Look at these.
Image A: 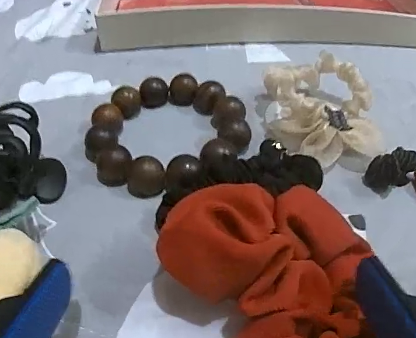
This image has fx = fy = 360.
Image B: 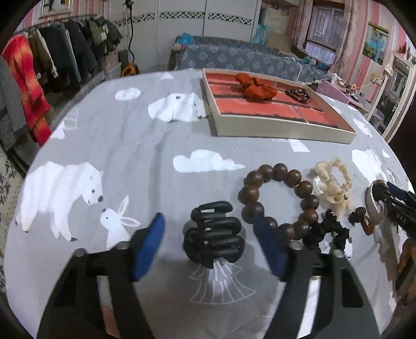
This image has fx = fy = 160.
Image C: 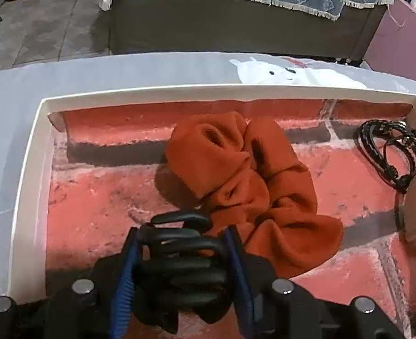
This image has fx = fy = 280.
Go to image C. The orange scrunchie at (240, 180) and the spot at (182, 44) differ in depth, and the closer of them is the orange scrunchie at (240, 180).
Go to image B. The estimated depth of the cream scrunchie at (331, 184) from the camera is 6 inches.
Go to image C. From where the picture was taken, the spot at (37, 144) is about 5 inches away.
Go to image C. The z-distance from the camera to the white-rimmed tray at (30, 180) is 5 inches.
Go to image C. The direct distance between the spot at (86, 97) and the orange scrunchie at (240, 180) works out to 4 inches.
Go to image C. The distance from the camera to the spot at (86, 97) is 6 inches.
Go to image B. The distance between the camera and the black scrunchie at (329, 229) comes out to 5 inches.
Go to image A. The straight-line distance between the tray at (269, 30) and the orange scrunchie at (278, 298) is 9 inches.
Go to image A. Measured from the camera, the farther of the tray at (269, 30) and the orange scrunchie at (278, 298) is the tray.
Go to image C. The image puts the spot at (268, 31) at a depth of 54 inches.
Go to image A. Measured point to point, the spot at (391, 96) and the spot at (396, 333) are 8 inches apart.
